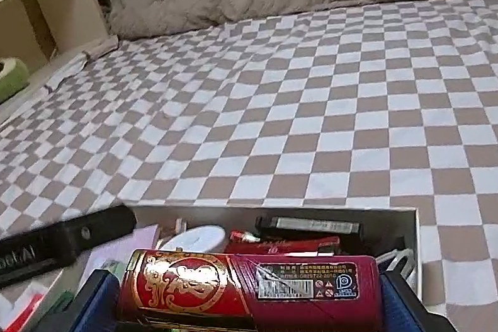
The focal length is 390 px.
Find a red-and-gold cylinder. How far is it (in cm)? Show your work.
Location: (250, 294)
Edges: (250, 331), (252, 254)
Span in the image = sqrt((252 - 250)^2 + (331 - 254)^2) = 77 px
Actual span ≈ 2.2 cm
Depth = focal length * actual span / span in the image = 390 * 2.2 / 77 = 11.1 cm
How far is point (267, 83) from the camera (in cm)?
60.1
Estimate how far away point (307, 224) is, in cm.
27.3
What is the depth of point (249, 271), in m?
0.11
